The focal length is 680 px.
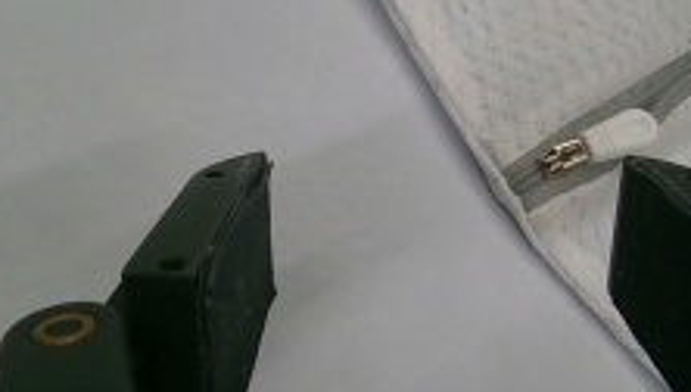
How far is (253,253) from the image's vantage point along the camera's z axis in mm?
97

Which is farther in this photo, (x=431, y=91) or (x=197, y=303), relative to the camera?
(x=431, y=91)

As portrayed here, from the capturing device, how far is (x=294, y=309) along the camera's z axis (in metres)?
0.141

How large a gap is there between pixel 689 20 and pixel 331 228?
0.438 feet

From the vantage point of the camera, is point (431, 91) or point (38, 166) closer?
point (38, 166)

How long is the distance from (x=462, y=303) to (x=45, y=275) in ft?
0.282

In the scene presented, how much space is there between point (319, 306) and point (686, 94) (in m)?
0.127

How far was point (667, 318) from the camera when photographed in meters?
0.089

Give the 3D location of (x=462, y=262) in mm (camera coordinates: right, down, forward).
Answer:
(27, 15, 155)

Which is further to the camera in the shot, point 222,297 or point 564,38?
point 564,38

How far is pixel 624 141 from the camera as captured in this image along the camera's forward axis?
17.3cm

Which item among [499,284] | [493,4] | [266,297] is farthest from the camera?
[493,4]

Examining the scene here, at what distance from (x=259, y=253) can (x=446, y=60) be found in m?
0.090

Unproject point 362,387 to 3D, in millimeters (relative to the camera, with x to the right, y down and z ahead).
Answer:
(4, 39, 138)

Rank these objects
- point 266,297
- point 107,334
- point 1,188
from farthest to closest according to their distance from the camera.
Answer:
point 1,188 > point 266,297 > point 107,334

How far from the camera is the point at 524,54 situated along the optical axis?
0.178 metres

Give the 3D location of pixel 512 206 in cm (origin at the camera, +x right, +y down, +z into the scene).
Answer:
(4.0, 0.3, 16.1)

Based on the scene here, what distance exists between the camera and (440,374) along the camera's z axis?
0.471 ft

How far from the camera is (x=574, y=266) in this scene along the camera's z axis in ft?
0.526

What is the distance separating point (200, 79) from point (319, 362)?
6.8 centimetres

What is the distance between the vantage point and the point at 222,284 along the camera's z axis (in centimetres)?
8.0

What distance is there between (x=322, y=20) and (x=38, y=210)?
7.8 centimetres

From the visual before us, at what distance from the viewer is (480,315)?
151 mm
